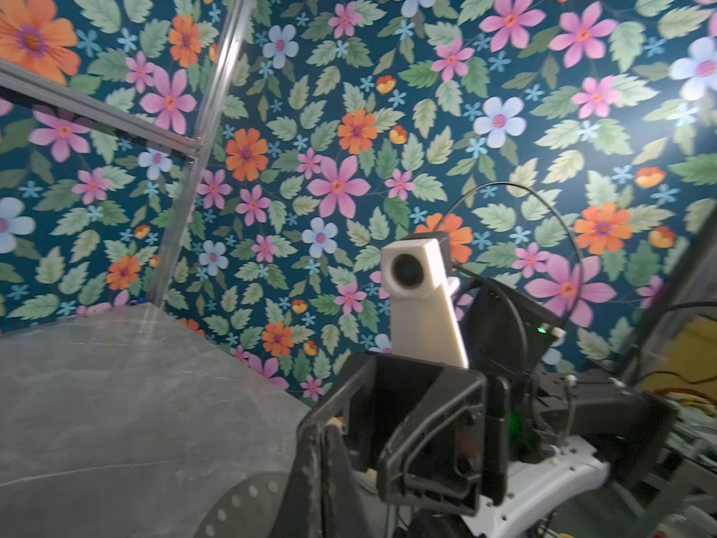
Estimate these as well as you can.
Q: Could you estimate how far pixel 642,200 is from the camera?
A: 0.599 m
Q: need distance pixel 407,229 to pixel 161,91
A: 0.586 m
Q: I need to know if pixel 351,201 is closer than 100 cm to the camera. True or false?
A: True
